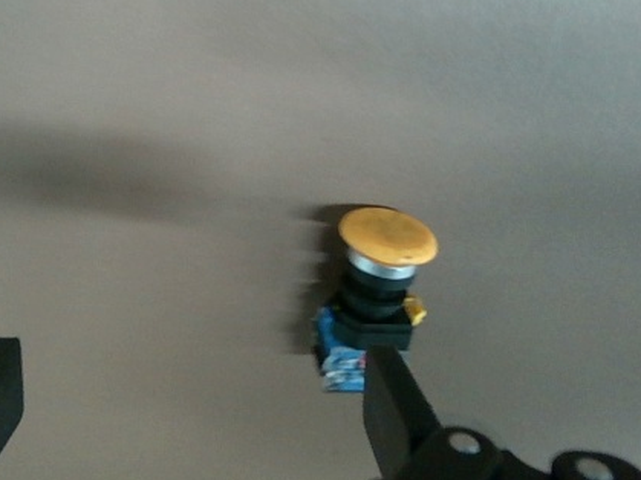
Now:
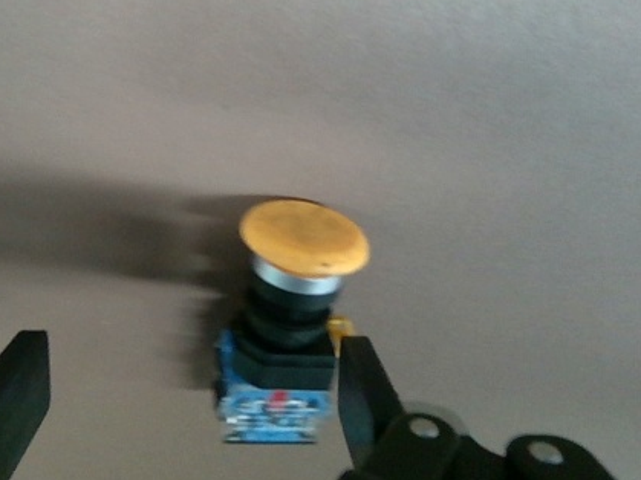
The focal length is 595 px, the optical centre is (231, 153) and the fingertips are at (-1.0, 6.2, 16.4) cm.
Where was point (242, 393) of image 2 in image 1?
[340, 354]
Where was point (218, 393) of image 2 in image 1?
[318, 356]
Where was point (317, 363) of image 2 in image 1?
[399, 330]
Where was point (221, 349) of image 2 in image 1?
[320, 321]
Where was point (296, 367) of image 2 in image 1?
[382, 333]
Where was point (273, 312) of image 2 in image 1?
[364, 292]
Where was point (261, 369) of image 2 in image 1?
[355, 335]
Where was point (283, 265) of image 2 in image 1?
[373, 256]
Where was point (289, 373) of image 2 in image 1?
[377, 338]
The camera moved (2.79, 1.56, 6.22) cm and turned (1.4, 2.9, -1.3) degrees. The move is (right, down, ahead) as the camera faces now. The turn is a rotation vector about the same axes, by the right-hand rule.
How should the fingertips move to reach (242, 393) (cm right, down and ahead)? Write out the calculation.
Same point in image 1: (340, 354)
Lens distortion: small
Without the rotation = (340, 354) rotated by (-1.4, -2.9, 1.3) degrees = (305, 371)
Parallax in x = 305 - 242 = 63 px
Pixels from centre = 305 - 231 = 74 px
Depth = (focal length · move right - pixels from centre · move ahead) / parallax = (595 · 2.79 - 74 · 6.22) / 63 = (1660.05 - 460.28) / 63 = 1199.77 / 63 = 19.0 cm
Right of the camera = (x - centre x) · depth / focal length = (242 - 231) · 19.0 / 595 = 0.4 cm
Down from the camera = (y - centre y) · depth / focal length = (393 - 153) · 19.0 / 595 = 7.7 cm
Offset = (right, down, depth) - fingertips = (0.4, 7.7, 19.0) - (-1.0, 6.2, 16.4) = (1.4, 1.5, 2.6) cm
Between the fingers? no
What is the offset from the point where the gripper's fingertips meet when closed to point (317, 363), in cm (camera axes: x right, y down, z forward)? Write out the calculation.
Same point in image 1: (399, 330)
Lens distortion: small
Without the rotation = (399, 330) rotated by (-1.4, -2.9, 1.3) degrees = (364, 347)
Parallax in x = 364 - 317 = 47 px
Pixels from centre = 364 - 231 = 133 px
Depth = (focal length · move right - pixels from centre · move ahead) / parallax = (595 · 2.79 - 133 · 6.22) / 47 = (1660.05 - 827.26) / 47 = 832.79 / 47 = 17.7 cm
Right of the camera = (x - centre x) · depth / focal length = (317 - 231) · 17.7 / 595 = 2.6 cm
Down from the camera = (y - centre y) · depth / focal length = (363 - 153) · 17.7 / 595 = 6.2 cm
Offset = (right, down, depth) - fingertips = (2.6, 6.2, 17.7) - (-1.0, 6.2, 16.4) = (3.6, 0.0, 1.3) cm
Between the fingers? maybe
